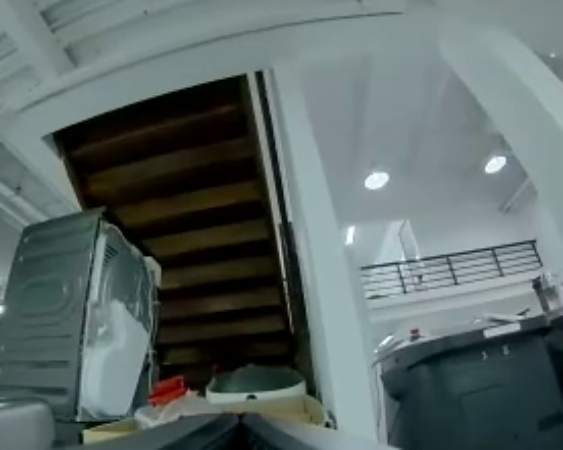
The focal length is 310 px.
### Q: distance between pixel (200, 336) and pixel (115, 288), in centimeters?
138.8cm

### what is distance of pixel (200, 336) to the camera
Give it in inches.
92.7in

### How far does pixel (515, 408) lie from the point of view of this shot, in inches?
27.1in

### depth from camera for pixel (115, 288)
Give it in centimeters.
113.8cm

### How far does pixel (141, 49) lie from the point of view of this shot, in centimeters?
129.3cm

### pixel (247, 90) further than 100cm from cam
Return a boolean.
true

